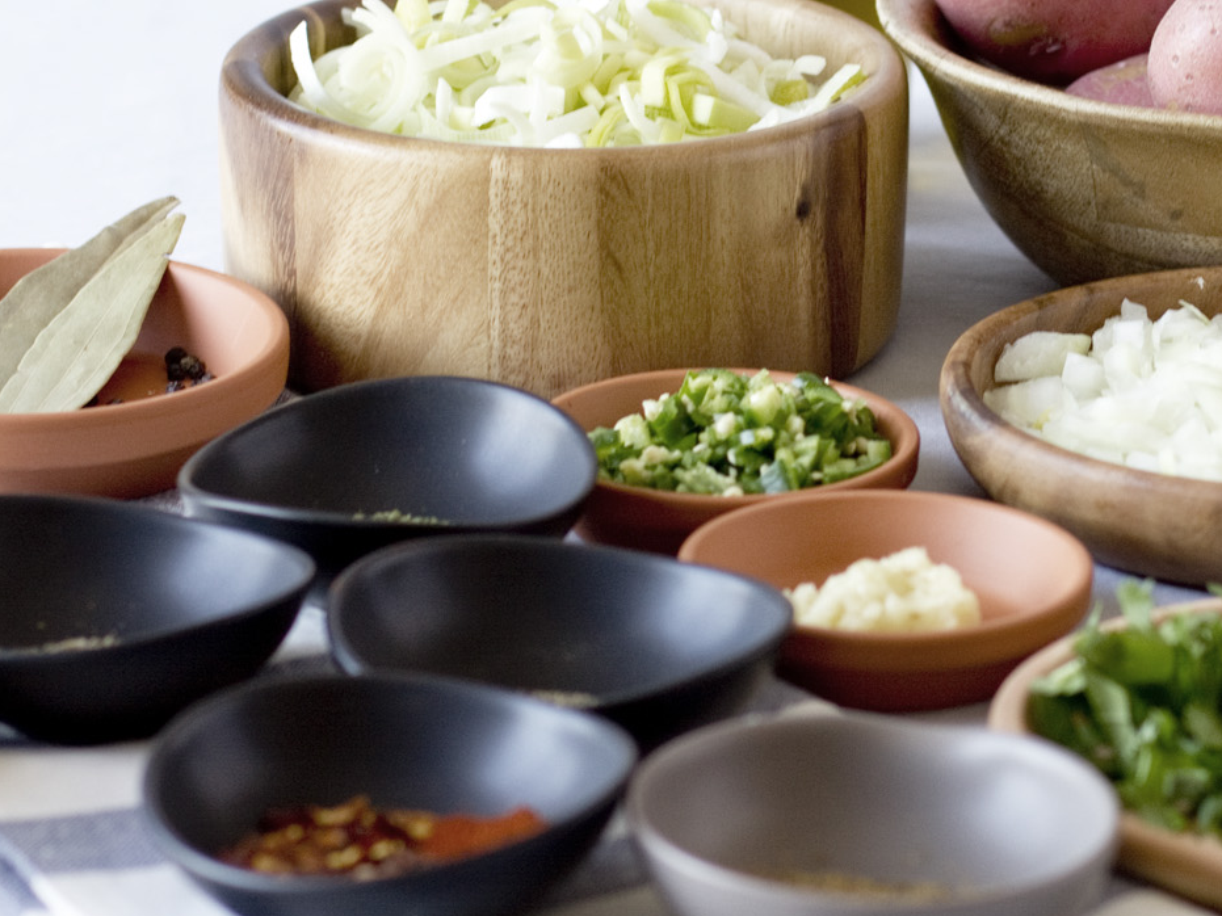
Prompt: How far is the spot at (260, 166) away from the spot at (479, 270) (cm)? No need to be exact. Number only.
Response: 7

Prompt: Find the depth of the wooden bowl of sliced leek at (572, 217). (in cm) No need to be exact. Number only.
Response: 84

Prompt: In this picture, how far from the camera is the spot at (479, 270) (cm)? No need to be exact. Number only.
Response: 85

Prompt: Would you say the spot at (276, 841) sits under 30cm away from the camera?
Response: No

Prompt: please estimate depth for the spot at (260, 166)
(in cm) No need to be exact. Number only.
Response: 88

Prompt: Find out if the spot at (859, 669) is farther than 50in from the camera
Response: No

